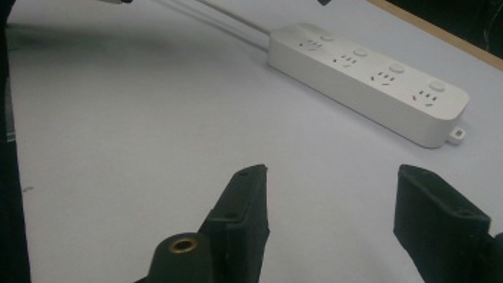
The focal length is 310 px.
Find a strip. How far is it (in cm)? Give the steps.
Location: (366, 72)
Edge pixels: (269, 42), (455, 123)
Span in the image = √((455 - 269)² + (123 - 42)²) = 203 px
Real span ≈ 19.3 cm
Distance from the camera = focal length × real span / span in the image = 310 × 19.3 / 203 = 29.5 cm
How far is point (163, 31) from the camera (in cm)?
35.9
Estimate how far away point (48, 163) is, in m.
0.20
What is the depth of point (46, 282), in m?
0.15
